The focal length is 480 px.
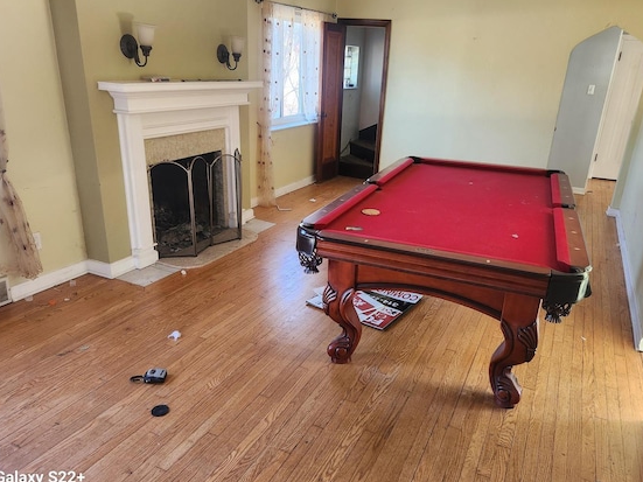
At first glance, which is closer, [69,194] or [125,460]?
[125,460]

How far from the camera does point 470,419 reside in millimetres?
2192

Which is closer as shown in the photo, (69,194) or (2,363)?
(2,363)

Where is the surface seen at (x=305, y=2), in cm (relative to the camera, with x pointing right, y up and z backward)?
(-18, 270, -540)

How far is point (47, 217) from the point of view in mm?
3246

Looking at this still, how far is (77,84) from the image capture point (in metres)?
3.10

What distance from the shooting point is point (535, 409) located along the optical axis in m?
2.27

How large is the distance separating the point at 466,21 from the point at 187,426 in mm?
5312

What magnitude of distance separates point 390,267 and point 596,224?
13.1 feet

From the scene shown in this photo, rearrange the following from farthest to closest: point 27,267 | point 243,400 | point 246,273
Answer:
point 246,273
point 27,267
point 243,400

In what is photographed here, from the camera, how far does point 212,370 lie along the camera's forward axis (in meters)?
2.51

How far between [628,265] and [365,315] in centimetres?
236

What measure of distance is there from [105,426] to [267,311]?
123cm

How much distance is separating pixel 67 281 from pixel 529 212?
10.1 feet

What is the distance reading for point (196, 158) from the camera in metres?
4.09

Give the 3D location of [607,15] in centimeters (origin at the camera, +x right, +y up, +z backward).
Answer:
(300, 236, -492)

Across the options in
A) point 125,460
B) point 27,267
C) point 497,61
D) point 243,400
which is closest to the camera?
point 125,460

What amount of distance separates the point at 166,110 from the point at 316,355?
2.13 metres

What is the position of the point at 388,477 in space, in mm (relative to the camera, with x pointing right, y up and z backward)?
(264, -939, -1877)

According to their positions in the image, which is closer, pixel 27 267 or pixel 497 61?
pixel 27 267

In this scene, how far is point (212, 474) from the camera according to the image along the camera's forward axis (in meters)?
1.87

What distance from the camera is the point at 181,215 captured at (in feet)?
14.7

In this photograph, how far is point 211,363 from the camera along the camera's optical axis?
2.56m
